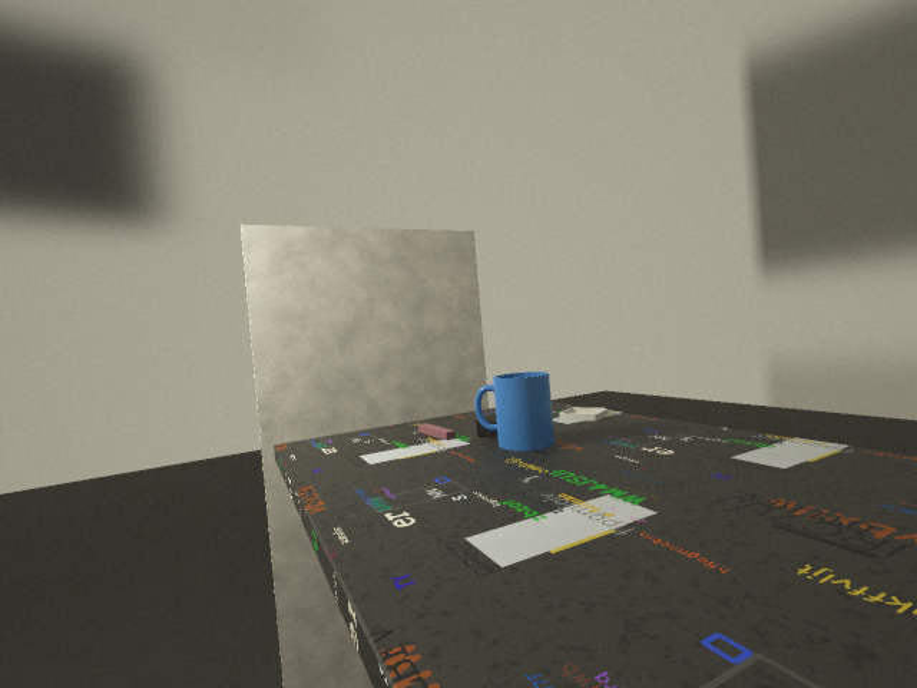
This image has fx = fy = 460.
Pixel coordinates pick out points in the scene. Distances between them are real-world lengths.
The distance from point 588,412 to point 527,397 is 287 mm.
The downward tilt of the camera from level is 1°.
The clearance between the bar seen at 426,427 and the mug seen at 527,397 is 64 mm.
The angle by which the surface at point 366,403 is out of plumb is 0°.
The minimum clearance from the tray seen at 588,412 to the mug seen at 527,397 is 141 mm.
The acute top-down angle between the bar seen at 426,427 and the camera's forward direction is 31°.
